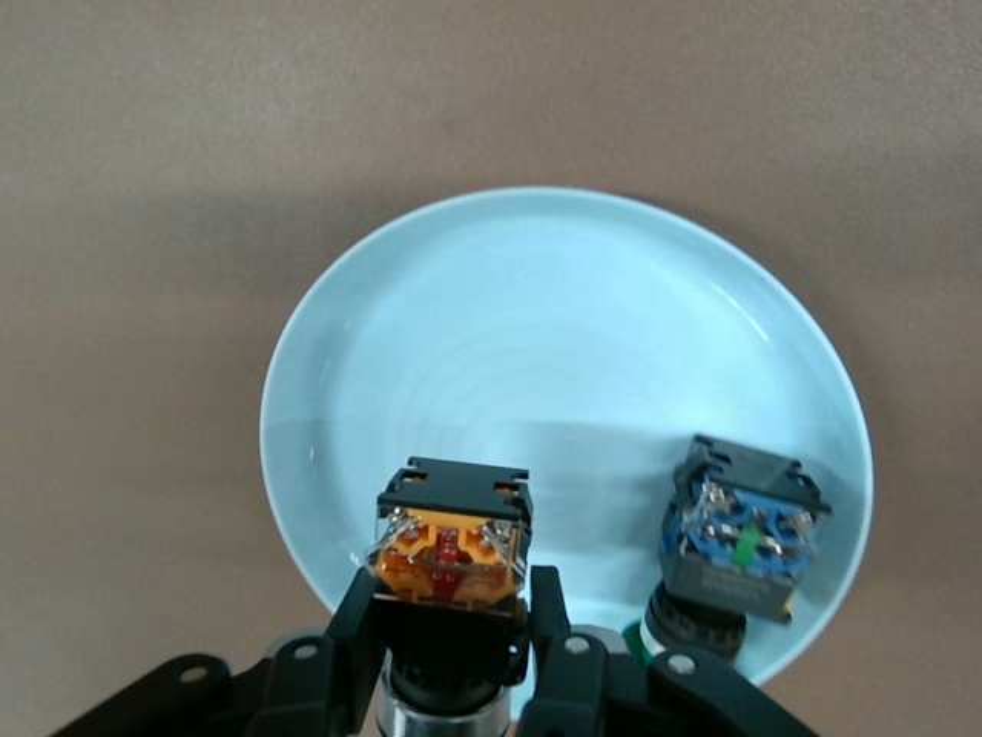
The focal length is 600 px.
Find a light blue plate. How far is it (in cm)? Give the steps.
Pixel: (557, 333)
Edge pixels: (270, 366), (871, 472)
Span in pixels = √((871 - 270)² + (472 - 366)²) = 610 px
Actual span ≈ 17.6 cm
Distance from the camera = focal length · actual span / span in pixels = 600 · 17.6 / 610 = 17.3 cm
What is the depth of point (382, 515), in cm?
13.3
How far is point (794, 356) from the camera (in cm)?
16.0
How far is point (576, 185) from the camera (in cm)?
16.7
